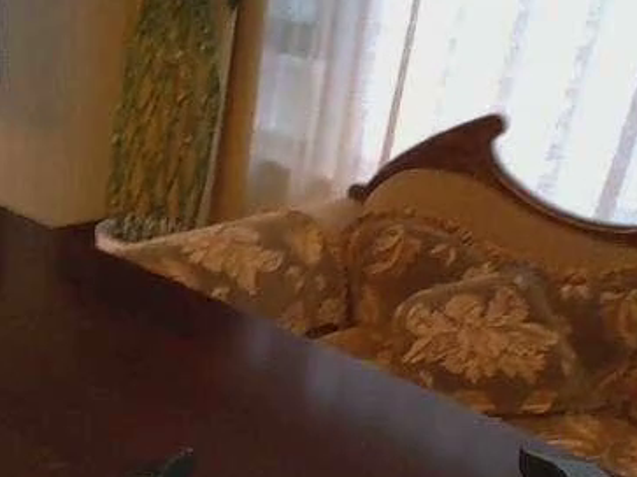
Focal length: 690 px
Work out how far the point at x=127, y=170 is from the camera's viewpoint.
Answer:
It's roughly 207.5 cm from the lens.
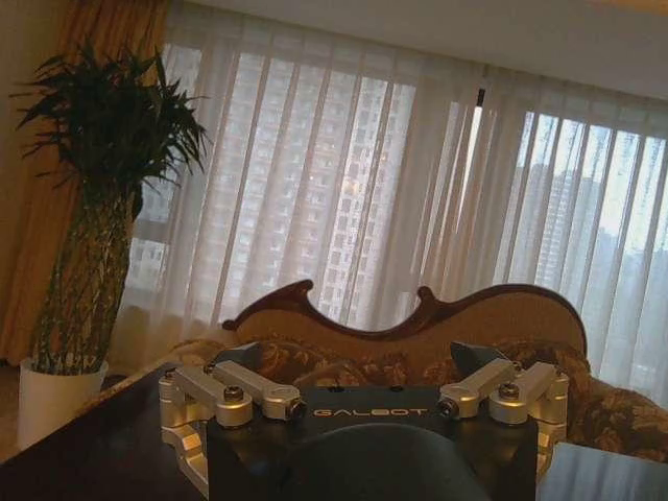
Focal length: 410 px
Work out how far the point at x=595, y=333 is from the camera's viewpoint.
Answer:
It's roughly 251.0 cm from the lens.
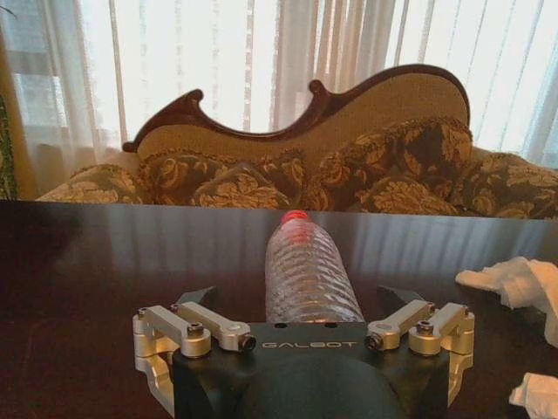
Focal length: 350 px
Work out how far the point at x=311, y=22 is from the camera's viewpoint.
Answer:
It's roughly 202.5 cm from the lens.
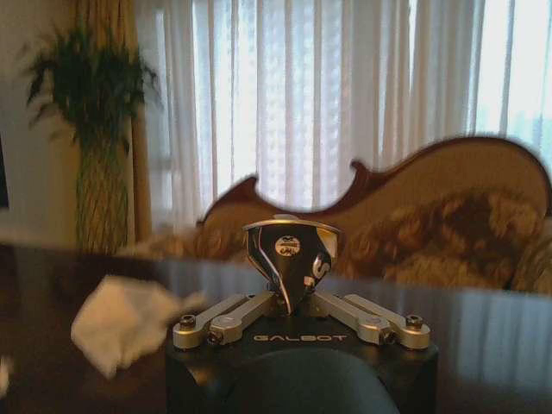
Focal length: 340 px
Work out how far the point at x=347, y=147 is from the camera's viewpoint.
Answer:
It's roughly 221.1 cm from the lens.
